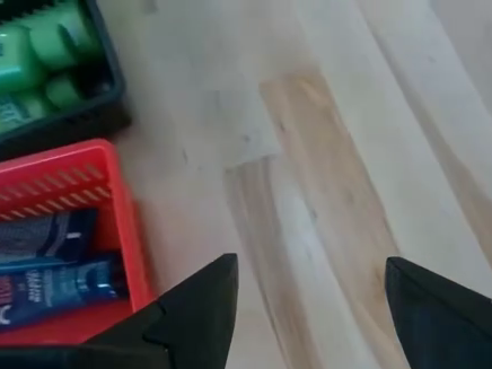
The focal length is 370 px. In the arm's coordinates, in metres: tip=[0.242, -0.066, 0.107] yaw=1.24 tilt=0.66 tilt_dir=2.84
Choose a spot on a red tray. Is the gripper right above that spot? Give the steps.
Red tray: at (85, 193)
Where the gripper would land: (301, 297)
Offset right in the picture ≈ -0.125 m
Offset up in the picture ≈ 0.056 m
Picture right, in the arm's axes = (cos(yaw), sin(yaw)) = (cos(1.24), sin(1.24)) = (0.325, 0.946)
Picture up, in the arm's axes = (-sin(yaw), cos(yaw)) = (-0.946, 0.325)
Move = offset right × picture right + offset up × picture up = -0.125 × (0.325, 0.946) + 0.056 × (-0.946, 0.325) = (-0.094, -0.100) m
Goal = tip + move = (0.242, -0.066) + (-0.094, -0.100) = (0.148, -0.166) m
Distance to move = √((-0.094)² + (-0.100)²) = 0.137 m
Lined up (within 0.02 m)? 0.137 ≥ 0.02, so no
